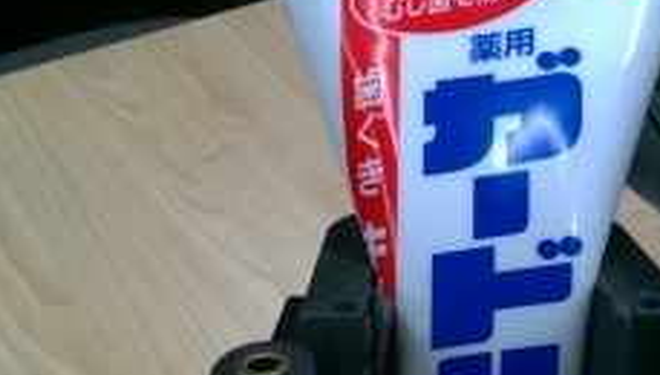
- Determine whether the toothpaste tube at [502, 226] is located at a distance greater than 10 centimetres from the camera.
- Nope.
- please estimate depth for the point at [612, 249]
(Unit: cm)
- Its depth is about 8.2 centimetres.
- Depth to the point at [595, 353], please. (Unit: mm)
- That's 77 millimetres.
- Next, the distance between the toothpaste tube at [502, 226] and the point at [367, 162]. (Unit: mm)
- Around 19 millimetres, point to point.
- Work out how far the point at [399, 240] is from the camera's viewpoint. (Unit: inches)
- The depth is 3.1 inches.
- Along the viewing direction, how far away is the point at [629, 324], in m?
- Its depth is about 0.067 metres.
